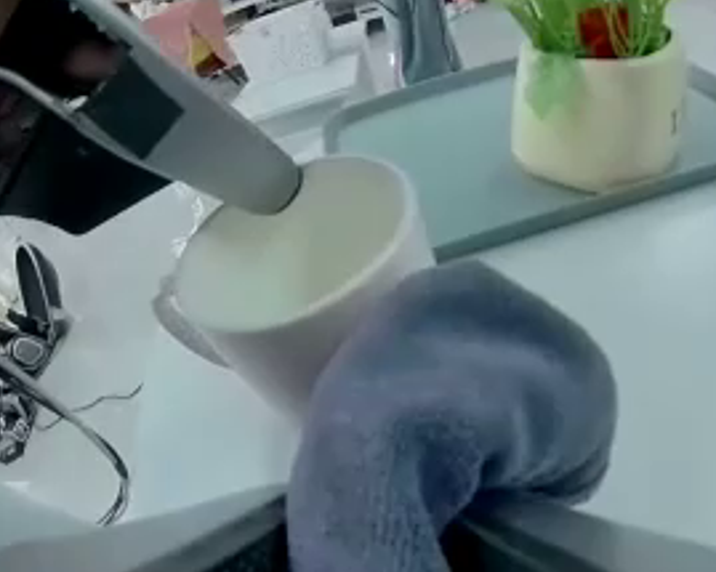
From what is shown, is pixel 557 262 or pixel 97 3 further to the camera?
pixel 557 262

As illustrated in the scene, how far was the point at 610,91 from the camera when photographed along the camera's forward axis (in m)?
0.172

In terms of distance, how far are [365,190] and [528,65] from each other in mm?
147

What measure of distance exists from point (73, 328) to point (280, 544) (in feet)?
6.036

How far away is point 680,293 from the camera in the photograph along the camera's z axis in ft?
0.522

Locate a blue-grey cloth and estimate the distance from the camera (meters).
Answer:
[419, 461], 0.072 meters

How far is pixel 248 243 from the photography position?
0.141 meters

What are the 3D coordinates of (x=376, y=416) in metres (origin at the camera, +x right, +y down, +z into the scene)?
(0.004, 0.025, 0.076)

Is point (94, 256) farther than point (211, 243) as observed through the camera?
Yes

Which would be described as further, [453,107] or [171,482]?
[453,107]

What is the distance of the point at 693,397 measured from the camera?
12.9 cm

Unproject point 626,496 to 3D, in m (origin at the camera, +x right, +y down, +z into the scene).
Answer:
(0.095, 0.074, 0.117)

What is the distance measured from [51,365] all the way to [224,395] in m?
1.653

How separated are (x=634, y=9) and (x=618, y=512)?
0.230 metres

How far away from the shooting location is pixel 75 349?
1.382 meters

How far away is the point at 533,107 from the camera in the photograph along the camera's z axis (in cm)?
19.5

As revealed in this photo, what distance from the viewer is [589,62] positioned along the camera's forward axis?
0.170m

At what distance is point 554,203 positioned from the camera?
0.720 ft

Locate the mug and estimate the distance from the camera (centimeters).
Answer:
(296, 270), 14.4 centimeters
